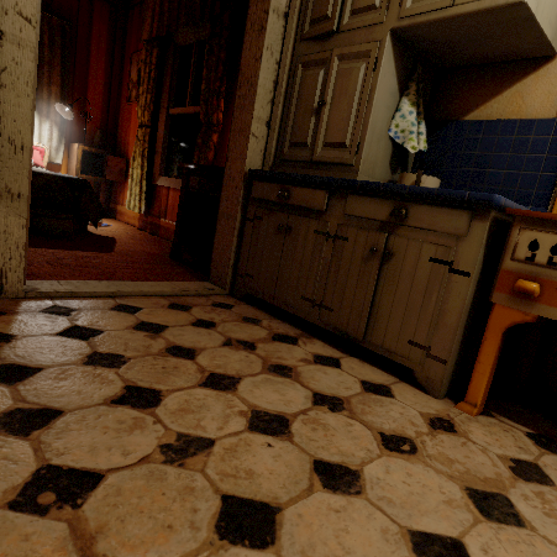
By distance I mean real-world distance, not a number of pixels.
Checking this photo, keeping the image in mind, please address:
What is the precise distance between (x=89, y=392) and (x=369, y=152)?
167 centimetres

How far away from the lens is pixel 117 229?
16.0 ft

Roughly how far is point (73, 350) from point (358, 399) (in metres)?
1.04

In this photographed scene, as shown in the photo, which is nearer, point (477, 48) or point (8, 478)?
point (8, 478)

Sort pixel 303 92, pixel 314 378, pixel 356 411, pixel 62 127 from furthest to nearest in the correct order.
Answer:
pixel 62 127 > pixel 303 92 > pixel 314 378 > pixel 356 411

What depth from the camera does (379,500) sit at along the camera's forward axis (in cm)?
91

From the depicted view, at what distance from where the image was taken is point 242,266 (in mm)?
2515

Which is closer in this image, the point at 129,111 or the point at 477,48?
the point at 477,48

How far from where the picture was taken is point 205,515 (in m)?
0.79

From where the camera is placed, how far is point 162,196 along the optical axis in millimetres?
4798

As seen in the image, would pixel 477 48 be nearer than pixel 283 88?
Yes

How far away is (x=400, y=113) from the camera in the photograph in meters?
2.09

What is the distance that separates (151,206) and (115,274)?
259 centimetres

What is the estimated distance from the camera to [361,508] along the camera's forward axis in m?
0.87

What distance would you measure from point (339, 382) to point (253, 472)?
677 millimetres

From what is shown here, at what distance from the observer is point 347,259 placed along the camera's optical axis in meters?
1.87

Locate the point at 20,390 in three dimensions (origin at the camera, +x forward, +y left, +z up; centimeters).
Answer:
(113, 71, -31)

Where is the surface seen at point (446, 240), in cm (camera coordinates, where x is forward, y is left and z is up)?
(153, -67, 15)

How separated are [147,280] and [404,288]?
1.68 meters

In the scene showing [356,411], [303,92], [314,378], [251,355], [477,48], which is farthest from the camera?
[303,92]

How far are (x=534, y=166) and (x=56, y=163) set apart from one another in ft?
18.7

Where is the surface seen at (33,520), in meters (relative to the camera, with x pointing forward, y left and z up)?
(0.72, 0.44, -0.44)

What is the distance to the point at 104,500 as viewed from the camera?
79 centimetres
